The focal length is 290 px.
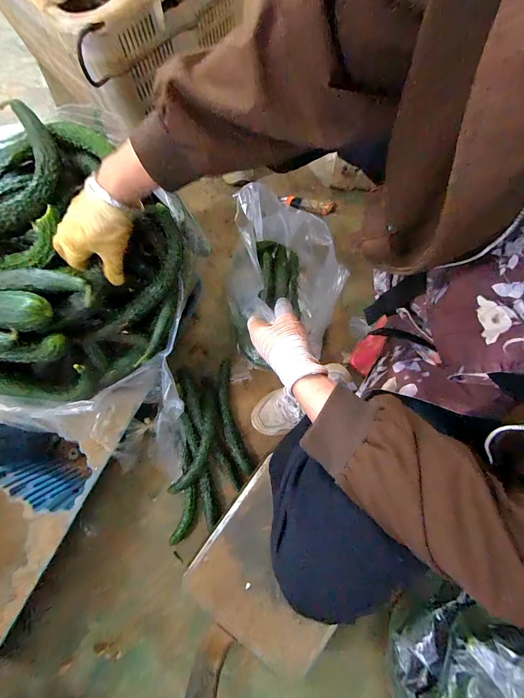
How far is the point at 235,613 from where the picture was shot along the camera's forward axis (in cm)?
57.6

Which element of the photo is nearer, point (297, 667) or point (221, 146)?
point (221, 146)

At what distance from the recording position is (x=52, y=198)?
1.355 ft

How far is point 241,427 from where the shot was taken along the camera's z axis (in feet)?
2.347

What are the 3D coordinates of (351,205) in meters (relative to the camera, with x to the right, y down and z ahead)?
(0.250, -0.399, 0.838)

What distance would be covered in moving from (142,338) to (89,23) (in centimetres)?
55.7

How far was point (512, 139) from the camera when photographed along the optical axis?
0.448ft

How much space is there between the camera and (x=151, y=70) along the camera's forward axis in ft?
2.149

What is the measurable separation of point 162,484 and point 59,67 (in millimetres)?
1070

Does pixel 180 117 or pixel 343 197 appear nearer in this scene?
pixel 180 117

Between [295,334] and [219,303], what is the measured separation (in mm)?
526

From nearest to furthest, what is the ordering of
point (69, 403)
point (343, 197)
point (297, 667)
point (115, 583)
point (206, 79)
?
point (206, 79), point (69, 403), point (297, 667), point (115, 583), point (343, 197)

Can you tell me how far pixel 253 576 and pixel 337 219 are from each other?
35.29 inches

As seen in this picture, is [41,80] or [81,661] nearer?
[81,661]

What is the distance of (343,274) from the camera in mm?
582

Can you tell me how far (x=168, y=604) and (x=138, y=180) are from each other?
83.5cm

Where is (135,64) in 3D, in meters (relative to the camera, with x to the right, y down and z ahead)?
(-0.266, -0.596, 0.627)

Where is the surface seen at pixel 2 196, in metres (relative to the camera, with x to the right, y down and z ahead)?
(-0.384, -0.225, 0.432)

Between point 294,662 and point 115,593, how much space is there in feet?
1.376

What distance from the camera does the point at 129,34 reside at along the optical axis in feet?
1.930

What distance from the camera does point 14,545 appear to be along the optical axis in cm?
53.9

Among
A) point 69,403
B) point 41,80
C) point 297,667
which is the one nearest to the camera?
point 69,403

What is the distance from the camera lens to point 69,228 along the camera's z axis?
361 millimetres
